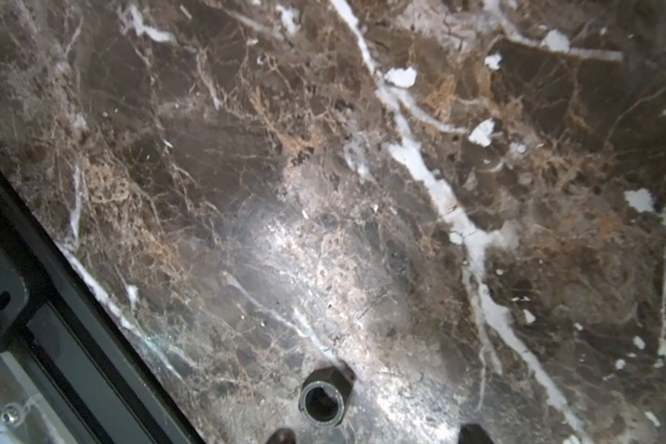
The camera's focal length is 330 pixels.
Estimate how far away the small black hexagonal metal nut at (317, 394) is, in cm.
14.4
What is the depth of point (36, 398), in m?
0.178
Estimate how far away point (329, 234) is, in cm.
14.6
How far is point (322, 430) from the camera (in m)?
0.156
